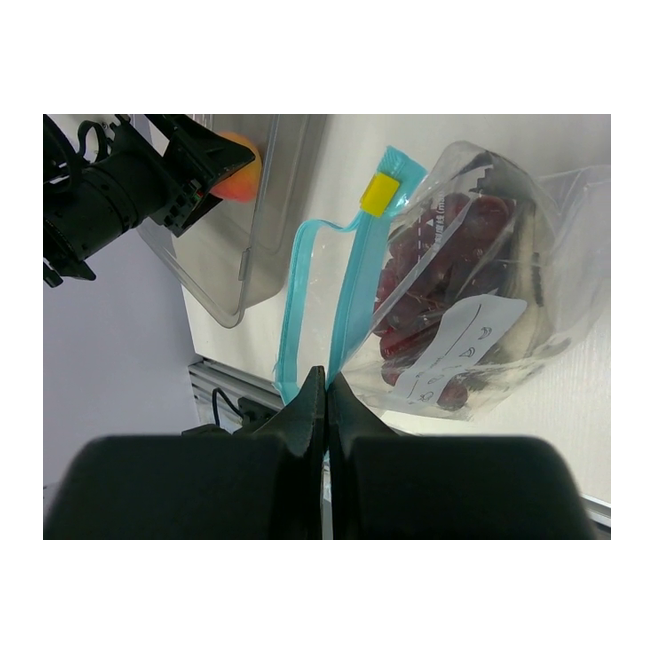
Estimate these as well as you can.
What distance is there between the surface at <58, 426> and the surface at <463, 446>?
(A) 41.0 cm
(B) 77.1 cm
B
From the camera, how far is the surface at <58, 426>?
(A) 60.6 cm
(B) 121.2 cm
A
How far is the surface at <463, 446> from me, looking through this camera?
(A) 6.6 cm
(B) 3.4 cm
B
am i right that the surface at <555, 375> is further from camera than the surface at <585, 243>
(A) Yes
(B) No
A
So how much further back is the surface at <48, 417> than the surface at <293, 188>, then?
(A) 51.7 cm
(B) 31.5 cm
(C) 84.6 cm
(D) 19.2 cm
D
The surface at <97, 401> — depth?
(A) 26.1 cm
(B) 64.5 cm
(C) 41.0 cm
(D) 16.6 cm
B
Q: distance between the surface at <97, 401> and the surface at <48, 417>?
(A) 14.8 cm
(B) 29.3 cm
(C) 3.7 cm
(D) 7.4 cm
D
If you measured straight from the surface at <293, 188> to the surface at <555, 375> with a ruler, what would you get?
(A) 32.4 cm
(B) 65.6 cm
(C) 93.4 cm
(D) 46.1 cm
A
